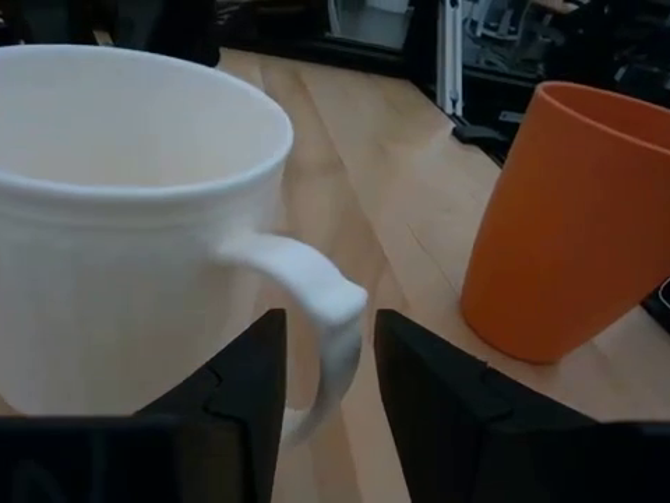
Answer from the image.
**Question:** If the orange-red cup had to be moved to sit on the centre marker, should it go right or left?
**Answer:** left

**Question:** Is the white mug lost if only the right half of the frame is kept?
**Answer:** yes

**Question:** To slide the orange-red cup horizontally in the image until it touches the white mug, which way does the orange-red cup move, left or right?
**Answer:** left

